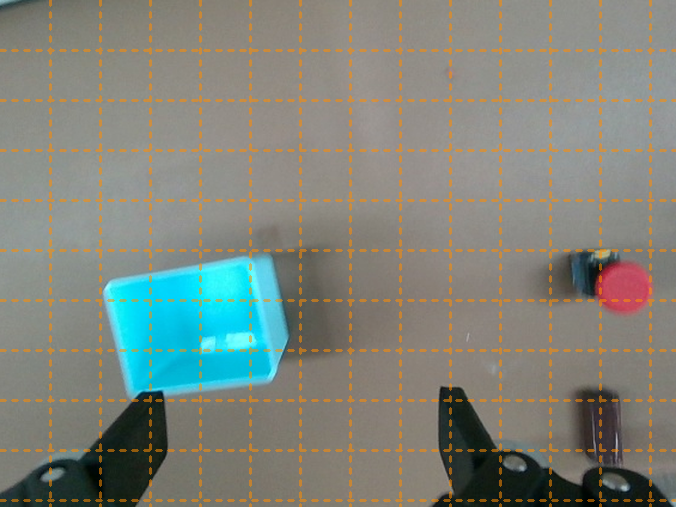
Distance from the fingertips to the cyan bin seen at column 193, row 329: 13.8 inches.
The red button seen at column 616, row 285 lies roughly 11.2 inches from the fingertips.
